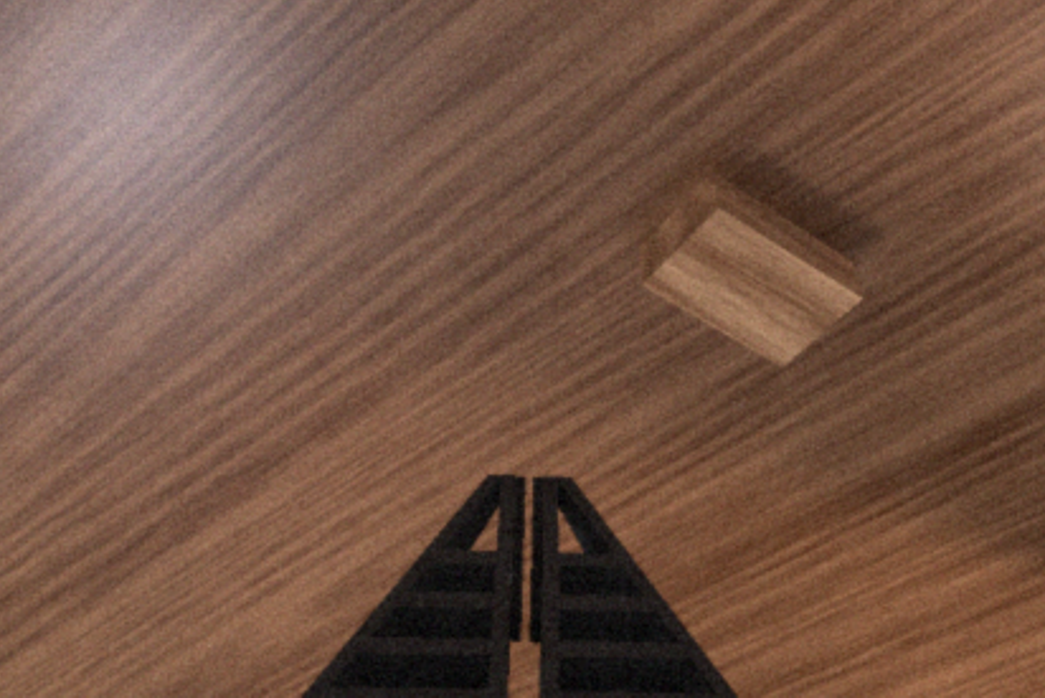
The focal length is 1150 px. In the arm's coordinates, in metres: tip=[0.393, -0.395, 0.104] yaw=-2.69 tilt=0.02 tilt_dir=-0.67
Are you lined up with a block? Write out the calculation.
Block: at (746, 272)
Spot straight below the gripper: (545, 73)
Gap right in the picture ≈ 0.045 m
Gap up in the picture ≈ -0.040 m
Picture right, in the arm's axes = (cos(yaw), sin(yaw)) = (cos(-2.69), sin(-2.69)) = (-0.900, -0.436)
Picture up, in the arm's axes = (-sin(yaw), cos(yaw)) = (0.436, -0.900)
Move = gap right · picture right + gap up · picture up = 0.045 · (-0.900, -0.436) + (-0.040) · (0.436, -0.900) = (-0.058, 0.016) m
Target = tip + move = (0.393, -0.395) + (-0.058, 0.016) = (0.335, -0.379) m
Length of the move = √((-0.058)² + 0.016²) = 0.060 m
Lined up (within 0.02 m)? 0.060 ≥ 0.02, so no
